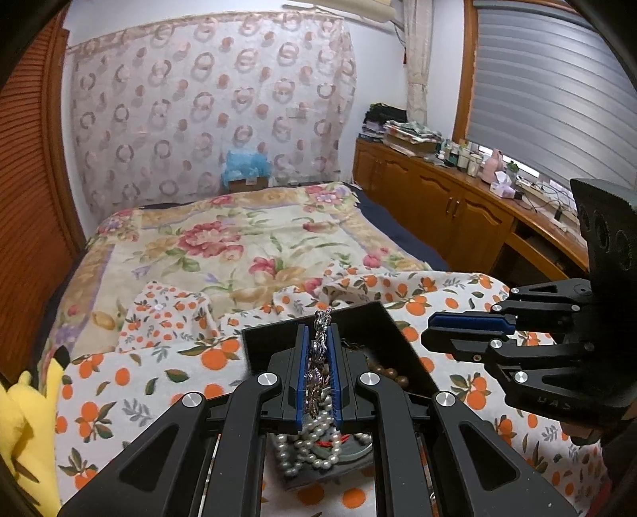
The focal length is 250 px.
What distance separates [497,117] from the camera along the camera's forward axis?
1.11m

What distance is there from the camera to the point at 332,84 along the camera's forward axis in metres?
1.54

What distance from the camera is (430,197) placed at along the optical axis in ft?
4.62

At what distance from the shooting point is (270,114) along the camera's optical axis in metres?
1.58

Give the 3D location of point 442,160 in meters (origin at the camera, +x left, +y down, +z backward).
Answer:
(-0.878, -0.781, -1.442)

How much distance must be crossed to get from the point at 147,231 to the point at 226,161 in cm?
102.1

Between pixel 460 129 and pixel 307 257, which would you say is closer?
pixel 307 257

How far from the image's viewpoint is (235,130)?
1.56m

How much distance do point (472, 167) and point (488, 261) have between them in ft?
2.20

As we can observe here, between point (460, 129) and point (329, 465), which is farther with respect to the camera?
point (460, 129)

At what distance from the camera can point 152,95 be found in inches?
42.54

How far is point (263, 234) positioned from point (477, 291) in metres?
0.80

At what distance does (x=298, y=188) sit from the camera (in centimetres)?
131.9

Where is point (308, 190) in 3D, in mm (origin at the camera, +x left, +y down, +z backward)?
(53, -445, -1308)

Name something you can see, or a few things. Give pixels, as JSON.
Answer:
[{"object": "silver chain", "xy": [317, 358]}]

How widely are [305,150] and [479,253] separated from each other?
1.50m

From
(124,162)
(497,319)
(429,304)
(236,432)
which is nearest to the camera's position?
(236,432)

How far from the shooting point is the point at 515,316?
12.0 cm
